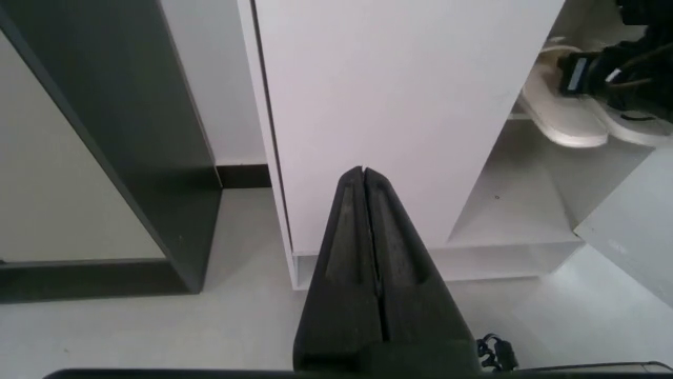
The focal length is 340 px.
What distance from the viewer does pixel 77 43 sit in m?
0.285

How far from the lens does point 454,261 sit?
587mm

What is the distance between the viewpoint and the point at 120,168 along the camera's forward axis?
1.120 feet

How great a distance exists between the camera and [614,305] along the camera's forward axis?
575mm

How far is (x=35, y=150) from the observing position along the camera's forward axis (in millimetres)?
301

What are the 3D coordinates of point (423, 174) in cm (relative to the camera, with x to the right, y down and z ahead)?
(9.3, -2.1, 36.8)

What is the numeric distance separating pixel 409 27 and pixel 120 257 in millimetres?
450

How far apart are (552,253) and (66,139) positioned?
66.6cm

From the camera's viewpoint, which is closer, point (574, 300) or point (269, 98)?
point (269, 98)

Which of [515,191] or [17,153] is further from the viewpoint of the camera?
[515,191]

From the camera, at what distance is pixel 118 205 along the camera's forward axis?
371 mm

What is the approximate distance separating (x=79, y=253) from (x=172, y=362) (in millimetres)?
204

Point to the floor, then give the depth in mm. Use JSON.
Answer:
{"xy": [138, 326], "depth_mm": 525}

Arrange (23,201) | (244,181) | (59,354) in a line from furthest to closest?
(244,181), (59,354), (23,201)

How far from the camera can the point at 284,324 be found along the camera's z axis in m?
0.536

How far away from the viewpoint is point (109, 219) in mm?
389

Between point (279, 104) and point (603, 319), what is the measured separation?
0.624m

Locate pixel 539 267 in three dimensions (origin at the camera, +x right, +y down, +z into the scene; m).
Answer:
(0.347, 0.125, 0.581)
